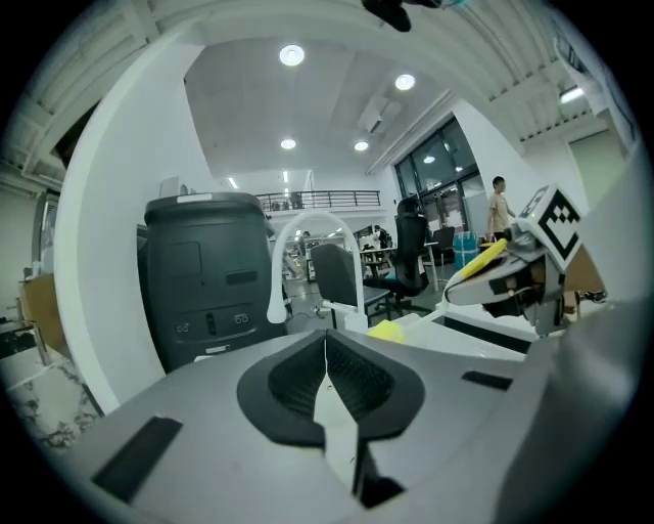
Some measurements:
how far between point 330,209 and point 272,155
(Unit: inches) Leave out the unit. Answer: 128.2
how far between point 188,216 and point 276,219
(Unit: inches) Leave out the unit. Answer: 240.3
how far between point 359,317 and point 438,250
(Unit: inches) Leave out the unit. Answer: 101.1
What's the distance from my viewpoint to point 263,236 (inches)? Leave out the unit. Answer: 25.7
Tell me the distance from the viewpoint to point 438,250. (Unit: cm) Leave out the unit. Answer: 218.2
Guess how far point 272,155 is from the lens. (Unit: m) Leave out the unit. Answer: 5.120
